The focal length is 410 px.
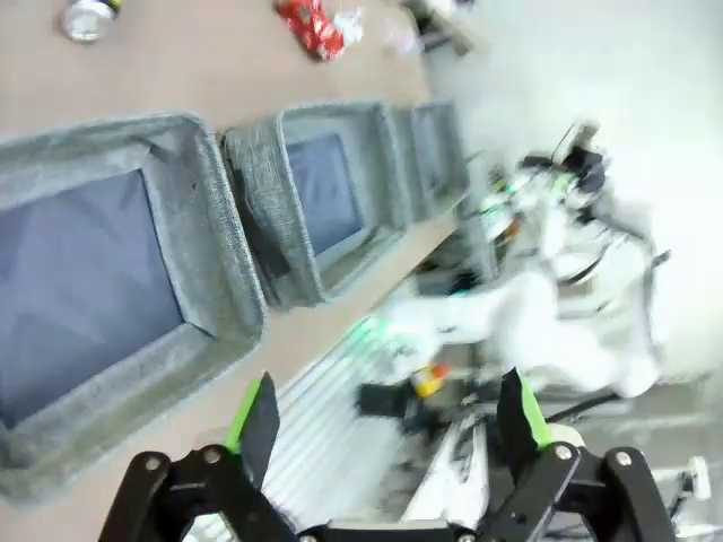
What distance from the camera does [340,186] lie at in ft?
2.01

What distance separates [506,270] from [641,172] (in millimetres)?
1603

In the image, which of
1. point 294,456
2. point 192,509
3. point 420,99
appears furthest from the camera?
point 420,99

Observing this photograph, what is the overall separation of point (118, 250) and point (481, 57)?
3265 mm

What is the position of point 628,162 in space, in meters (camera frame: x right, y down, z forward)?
(2.015, -0.877, 2.591)

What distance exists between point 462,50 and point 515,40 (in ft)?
1.44

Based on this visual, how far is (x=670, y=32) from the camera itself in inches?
79.35

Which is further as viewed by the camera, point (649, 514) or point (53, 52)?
point (53, 52)

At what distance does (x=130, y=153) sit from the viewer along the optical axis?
317 millimetres

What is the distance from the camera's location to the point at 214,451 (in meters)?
0.10

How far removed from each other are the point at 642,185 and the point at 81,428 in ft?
11.25

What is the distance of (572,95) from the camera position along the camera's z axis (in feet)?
8.60

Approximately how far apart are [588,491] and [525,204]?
1.89 metres

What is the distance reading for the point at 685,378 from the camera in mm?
2870

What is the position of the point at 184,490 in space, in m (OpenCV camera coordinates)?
(-0.044, 0.052, 0.083)

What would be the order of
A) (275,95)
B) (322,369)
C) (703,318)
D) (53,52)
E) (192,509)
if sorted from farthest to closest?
(703,318), (322,369), (275,95), (53,52), (192,509)

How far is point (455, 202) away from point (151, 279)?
0.68 m

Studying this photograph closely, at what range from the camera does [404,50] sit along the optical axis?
0.88 meters

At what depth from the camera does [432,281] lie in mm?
2126

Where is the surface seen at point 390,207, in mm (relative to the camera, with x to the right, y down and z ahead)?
(41, -113, 661)

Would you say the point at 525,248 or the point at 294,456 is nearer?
the point at 294,456

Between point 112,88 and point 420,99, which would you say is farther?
point 420,99

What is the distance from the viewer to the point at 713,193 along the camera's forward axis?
230.5 cm
